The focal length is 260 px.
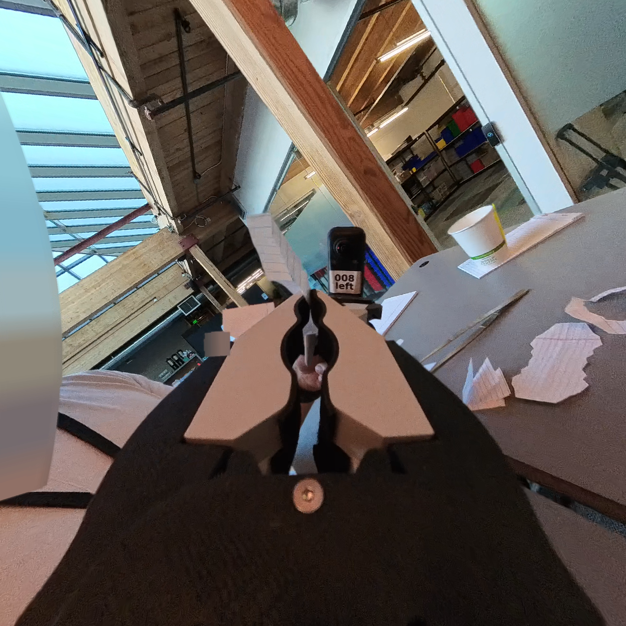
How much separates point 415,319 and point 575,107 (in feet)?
6.166

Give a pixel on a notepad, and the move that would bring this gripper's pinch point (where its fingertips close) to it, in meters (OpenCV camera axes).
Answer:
(394, 310), offset (0.225, 0.006, 0.564)

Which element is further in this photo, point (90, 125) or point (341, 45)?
point (90, 125)

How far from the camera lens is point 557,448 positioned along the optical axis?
9.21 inches

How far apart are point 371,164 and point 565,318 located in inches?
38.89

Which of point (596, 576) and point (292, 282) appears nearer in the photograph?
point (292, 282)

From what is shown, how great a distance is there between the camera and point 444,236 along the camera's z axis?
458.0cm

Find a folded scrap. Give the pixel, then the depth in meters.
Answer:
[484, 386], 0.319 meters

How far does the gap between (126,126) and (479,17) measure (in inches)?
125.28

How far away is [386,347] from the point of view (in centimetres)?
9.3

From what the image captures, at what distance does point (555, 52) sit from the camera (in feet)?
4.524

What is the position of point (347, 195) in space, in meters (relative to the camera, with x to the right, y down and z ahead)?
(0.149, -0.509, 1.135)

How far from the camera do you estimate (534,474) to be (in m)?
0.232

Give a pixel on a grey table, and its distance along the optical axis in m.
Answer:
(508, 440), 0.266 m

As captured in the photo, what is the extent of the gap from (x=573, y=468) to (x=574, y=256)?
0.364 metres

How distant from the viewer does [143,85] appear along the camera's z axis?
2144 millimetres

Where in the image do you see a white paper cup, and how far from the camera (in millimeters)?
(481, 233), 524 millimeters

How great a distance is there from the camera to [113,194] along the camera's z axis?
490.1 cm

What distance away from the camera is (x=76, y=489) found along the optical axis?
25.0 cm

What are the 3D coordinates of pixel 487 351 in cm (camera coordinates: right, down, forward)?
(25.4, 5.7, 38.2)

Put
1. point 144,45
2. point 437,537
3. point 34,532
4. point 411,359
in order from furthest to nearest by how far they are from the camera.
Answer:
point 144,45 → point 34,532 → point 411,359 → point 437,537
